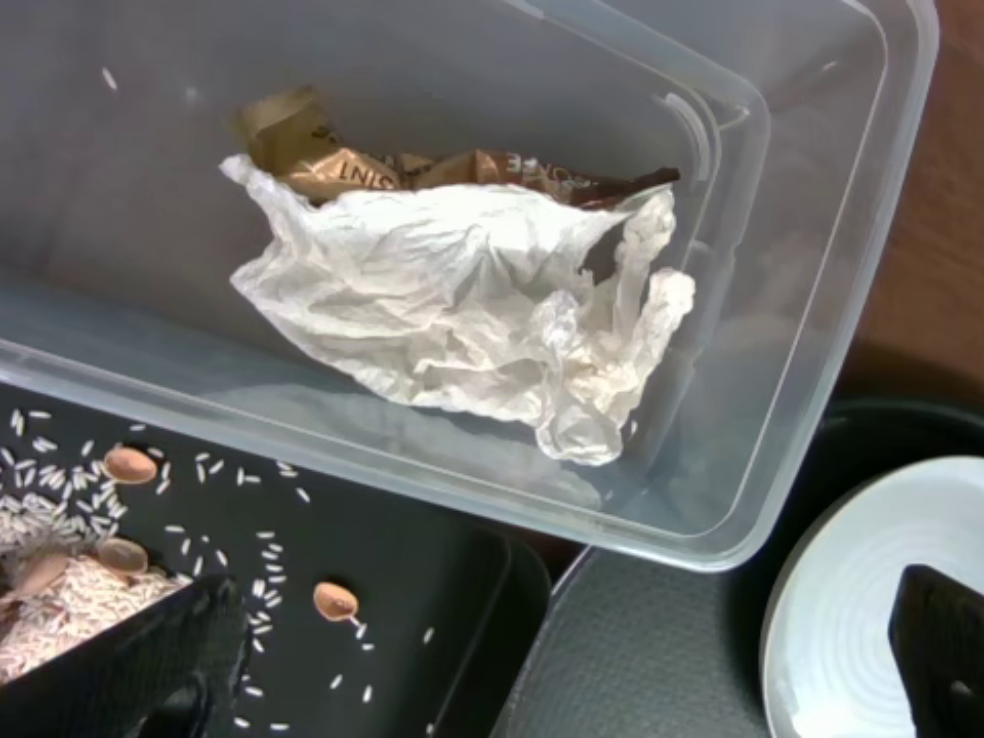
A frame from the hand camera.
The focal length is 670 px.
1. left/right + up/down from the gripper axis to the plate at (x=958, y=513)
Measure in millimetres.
It's 193 mm right and 140 mm down in the gripper's frame.
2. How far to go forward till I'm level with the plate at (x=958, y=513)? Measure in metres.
0.198 m along the approach axis.
